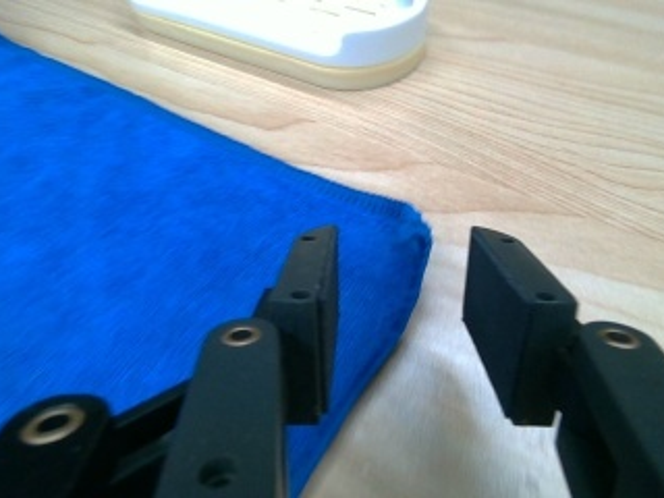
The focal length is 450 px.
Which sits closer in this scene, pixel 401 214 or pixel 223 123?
pixel 401 214

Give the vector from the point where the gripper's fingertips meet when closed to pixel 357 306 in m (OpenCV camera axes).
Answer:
(-0.010, 0.010, 0.019)

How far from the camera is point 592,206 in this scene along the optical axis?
0.146 m

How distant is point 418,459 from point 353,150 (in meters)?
0.111

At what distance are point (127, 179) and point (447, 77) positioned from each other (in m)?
0.138

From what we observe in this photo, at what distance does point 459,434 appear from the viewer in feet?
0.361

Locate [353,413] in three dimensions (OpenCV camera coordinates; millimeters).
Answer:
(6, 42, 116)

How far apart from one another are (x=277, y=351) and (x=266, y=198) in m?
0.100

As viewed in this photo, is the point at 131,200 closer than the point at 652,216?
No

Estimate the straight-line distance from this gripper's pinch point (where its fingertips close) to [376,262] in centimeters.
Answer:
2.8

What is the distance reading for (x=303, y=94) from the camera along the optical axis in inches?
7.75

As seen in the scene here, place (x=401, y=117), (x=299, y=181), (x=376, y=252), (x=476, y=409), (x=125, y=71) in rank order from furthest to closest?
1. (x=125, y=71)
2. (x=401, y=117)
3. (x=299, y=181)
4. (x=376, y=252)
5. (x=476, y=409)

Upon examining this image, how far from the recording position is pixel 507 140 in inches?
6.66

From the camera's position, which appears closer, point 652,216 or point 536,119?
point 652,216

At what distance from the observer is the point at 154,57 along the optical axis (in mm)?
227

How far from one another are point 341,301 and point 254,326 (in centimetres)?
6.1

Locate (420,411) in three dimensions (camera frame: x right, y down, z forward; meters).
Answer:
(0.023, 0.042, 0.115)

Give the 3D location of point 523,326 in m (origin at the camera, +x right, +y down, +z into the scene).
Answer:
(0.031, 0.012, 0.070)

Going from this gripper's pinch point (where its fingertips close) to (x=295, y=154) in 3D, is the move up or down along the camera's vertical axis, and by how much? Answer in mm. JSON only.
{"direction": "up", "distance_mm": 43}

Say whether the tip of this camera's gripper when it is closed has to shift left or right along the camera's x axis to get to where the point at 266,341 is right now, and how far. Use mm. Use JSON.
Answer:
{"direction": "left", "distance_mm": 27}

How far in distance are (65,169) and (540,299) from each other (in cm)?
18.0

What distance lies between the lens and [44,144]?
191 millimetres

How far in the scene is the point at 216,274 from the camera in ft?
0.471

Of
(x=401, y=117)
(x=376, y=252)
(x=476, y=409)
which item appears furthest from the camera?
(x=401, y=117)

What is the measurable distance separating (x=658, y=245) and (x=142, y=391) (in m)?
0.160

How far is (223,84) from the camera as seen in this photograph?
0.207 meters

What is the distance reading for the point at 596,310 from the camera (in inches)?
4.90
